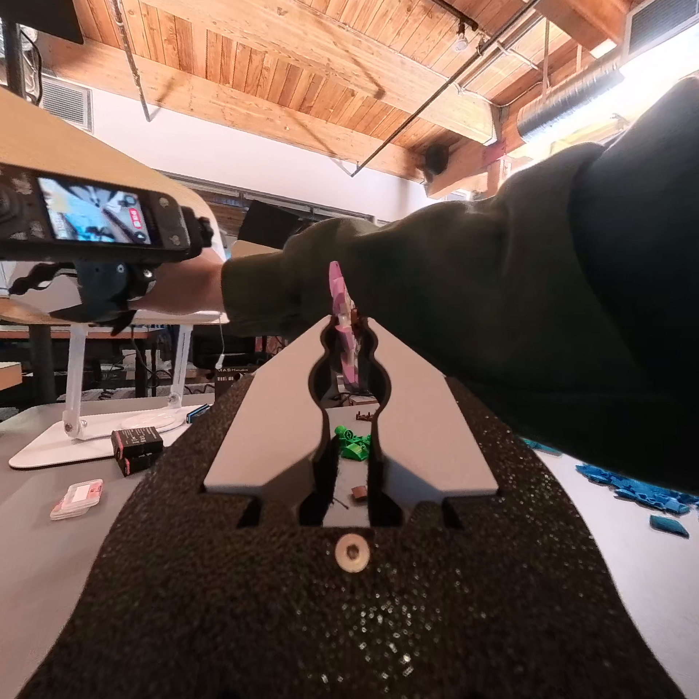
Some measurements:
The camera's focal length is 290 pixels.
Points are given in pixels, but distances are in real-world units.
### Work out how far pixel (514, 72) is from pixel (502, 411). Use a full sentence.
Measured point to point, pixel (514, 72) and pixel (502, 411) are 174.0 in apart.

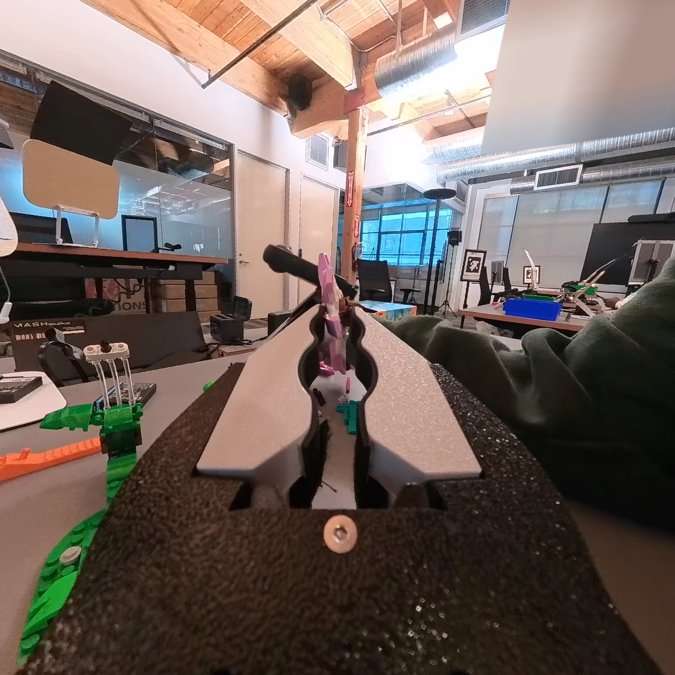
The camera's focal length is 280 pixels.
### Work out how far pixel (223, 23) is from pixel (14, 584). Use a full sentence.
Measured point to point, pixel (223, 23) and pixel (14, 584) are 190.4 in apart.

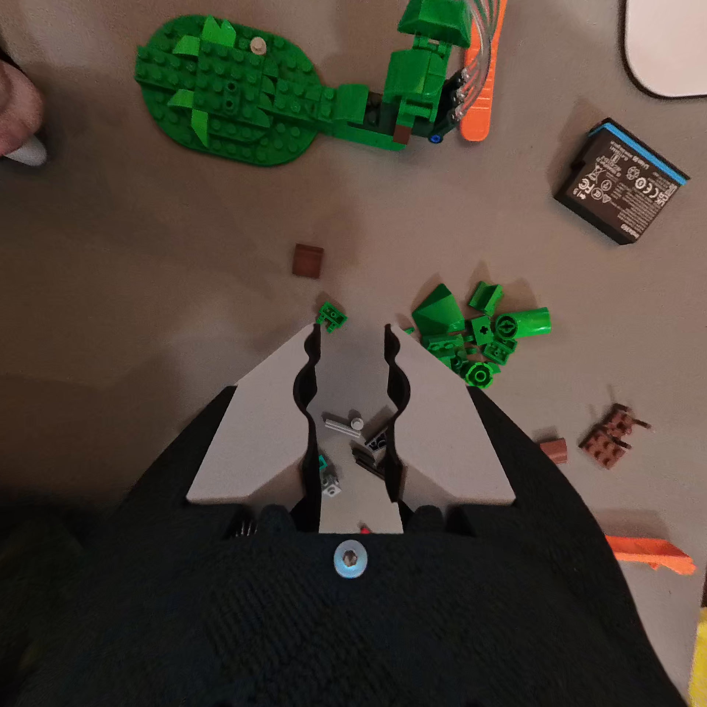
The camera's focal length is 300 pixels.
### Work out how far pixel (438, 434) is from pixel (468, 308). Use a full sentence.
Measured point to point, pixel (438, 434) and pixel (468, 308) are 4.8 in apart.

